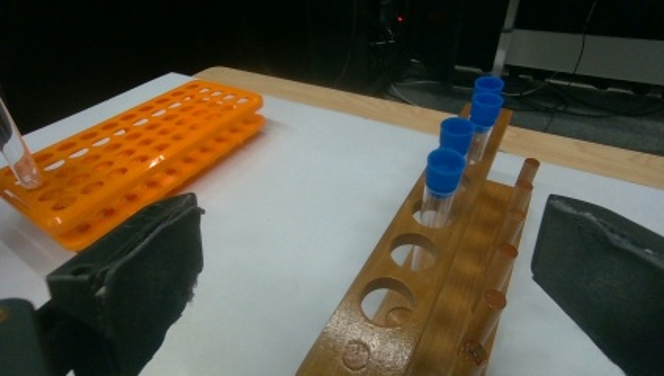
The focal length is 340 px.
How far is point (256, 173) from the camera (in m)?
0.361
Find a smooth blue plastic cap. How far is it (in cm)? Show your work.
Pixel: (487, 102)
Edge pixels: (482, 126), (489, 92)
Size in the image = sqrt((489 - 482)^2 + (126 - 92)^2) = 35 px
Real size: about 2.1 cm
Distance from the camera = focal length * real size / size in the image = 340 * 2.1 / 35 = 20.4 cm
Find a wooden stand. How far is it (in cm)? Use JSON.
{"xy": [420, 332], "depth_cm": 13.1}
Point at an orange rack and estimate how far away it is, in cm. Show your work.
Pixel: (116, 168)
Edge pixels: (27, 215), (261, 105)
Size in the image = sqrt((261 - 27)^2 + (215 - 105)^2) = 259 px
Real size: about 23.3 cm
Distance from the camera = focal length * real size / size in the image = 340 * 23.3 / 259 = 30.6 cm
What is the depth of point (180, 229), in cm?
7.4
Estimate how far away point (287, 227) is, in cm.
29.7
